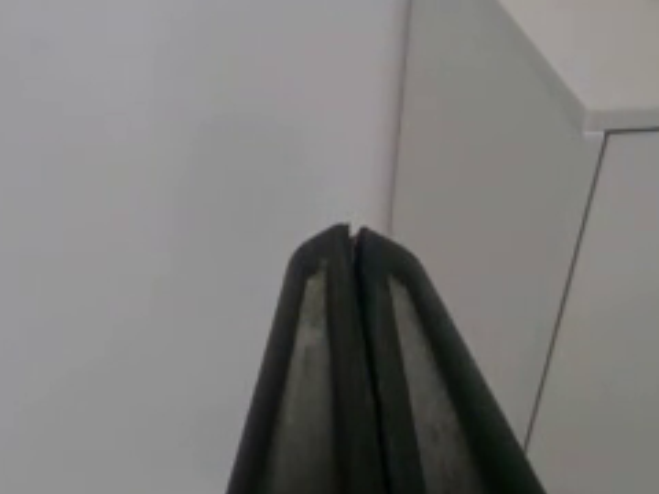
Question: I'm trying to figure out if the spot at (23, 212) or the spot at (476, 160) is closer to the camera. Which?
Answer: the spot at (476, 160)

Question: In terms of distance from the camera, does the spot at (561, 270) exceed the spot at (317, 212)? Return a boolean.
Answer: false

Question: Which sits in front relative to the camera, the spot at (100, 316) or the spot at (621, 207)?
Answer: the spot at (621, 207)

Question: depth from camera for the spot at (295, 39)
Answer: approximately 70.5 cm

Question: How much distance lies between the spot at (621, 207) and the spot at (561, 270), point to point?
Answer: approximately 4.5 cm

